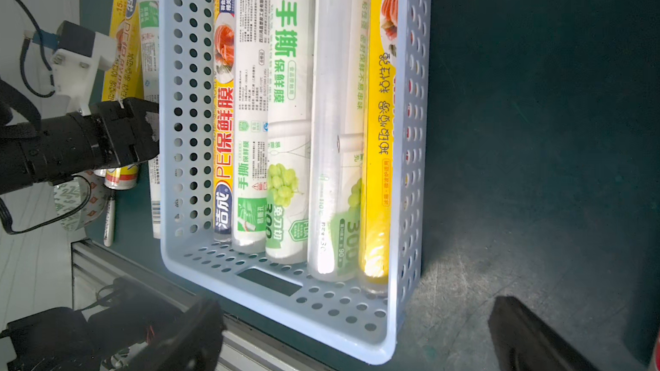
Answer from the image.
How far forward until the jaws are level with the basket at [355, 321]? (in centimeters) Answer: ~6.6 centimeters
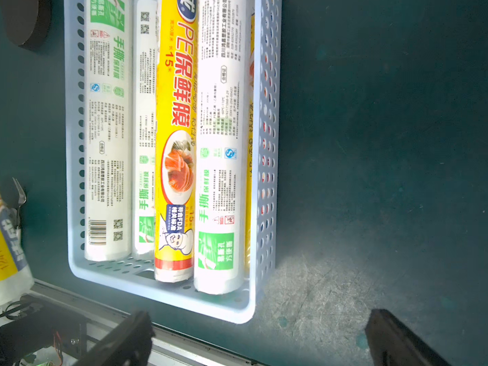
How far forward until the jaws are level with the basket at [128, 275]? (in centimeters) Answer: ~13.5 centimeters
